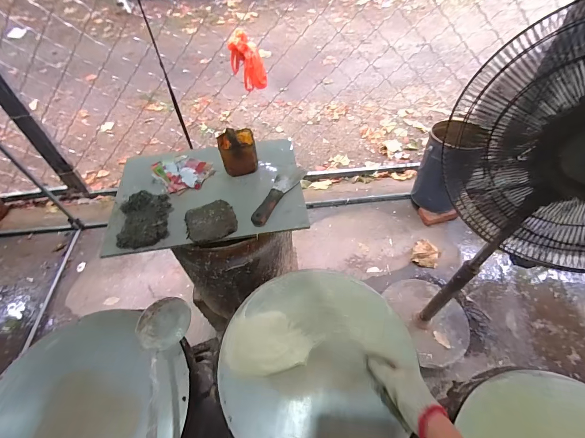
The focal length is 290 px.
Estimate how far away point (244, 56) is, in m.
1.542
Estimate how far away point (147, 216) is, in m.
0.672
